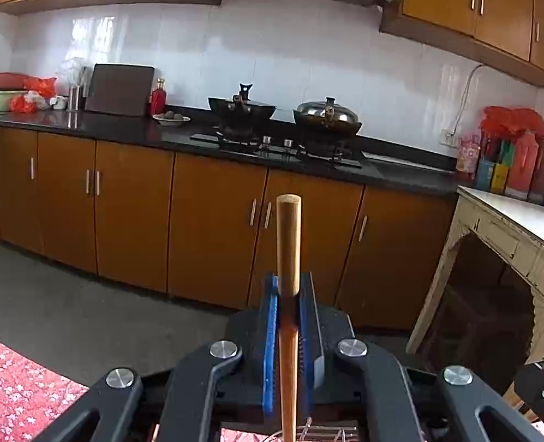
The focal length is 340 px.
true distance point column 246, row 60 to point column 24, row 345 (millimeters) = 1741
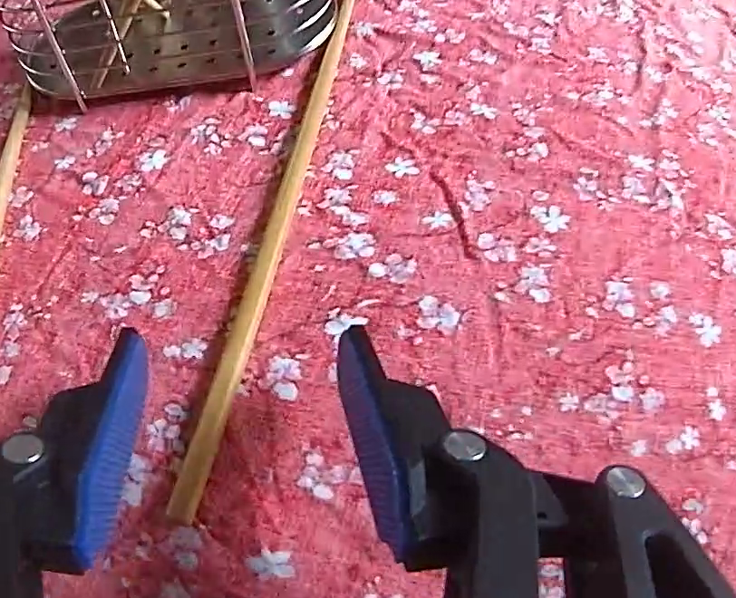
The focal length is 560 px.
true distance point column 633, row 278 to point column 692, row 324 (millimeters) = 26
